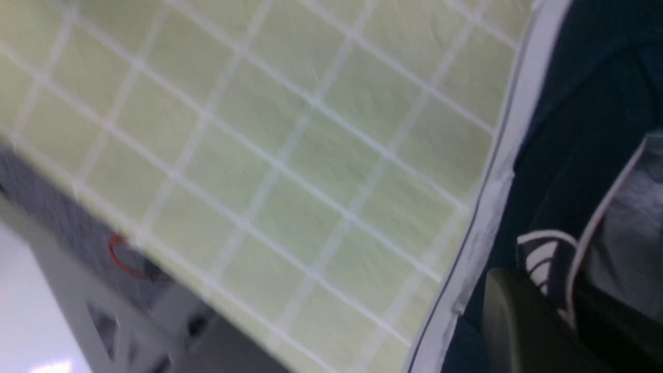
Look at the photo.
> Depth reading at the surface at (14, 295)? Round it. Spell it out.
Thirty-one centimetres
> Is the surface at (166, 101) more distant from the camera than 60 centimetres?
No
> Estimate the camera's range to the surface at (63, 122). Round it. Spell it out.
Twenty-nine centimetres
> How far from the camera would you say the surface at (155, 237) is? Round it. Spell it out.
Twenty-nine centimetres
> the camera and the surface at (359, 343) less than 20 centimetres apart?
No
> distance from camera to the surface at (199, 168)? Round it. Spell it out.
Twenty-eight centimetres
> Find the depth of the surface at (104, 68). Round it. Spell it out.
Twenty-eight centimetres
